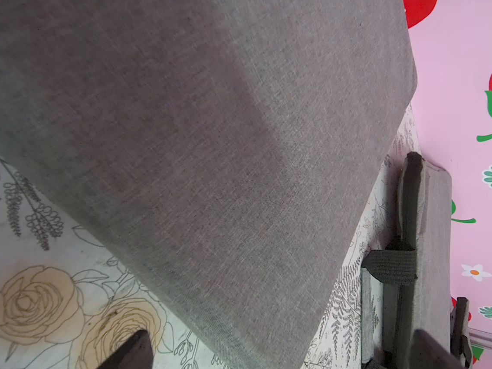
Prompt: tell me up or down in the wrist image to point at the grey fabric located at (174,54)
Response: up

Prompt: Estimate the camera's range to the dark strap located at (391,266).
Response: approximately 33.8 centimeters

Prompt: can u tell if the grey fabric located at (174,54) is left or right of gripper
Response: left

Prompt: How far left/right must the TCP travel to sit in line with the dark strap located at (391,266)?
Response: 12.4 centimeters to the right

Prompt: how far forward along the gripper's pointing direction is the grey fabric located at (174,54) relative to the finger tips
Response: approximately 5.8 centimeters

